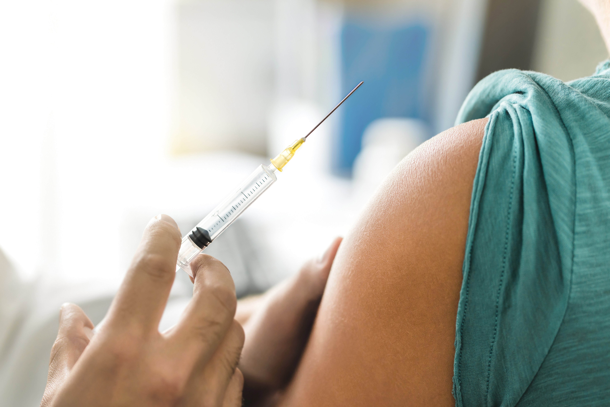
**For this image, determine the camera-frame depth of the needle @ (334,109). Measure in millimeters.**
about 199 mm

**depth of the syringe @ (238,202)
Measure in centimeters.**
about 21.7 cm

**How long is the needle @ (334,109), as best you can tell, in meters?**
about 0.035 m

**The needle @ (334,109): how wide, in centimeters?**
about 0.1 cm

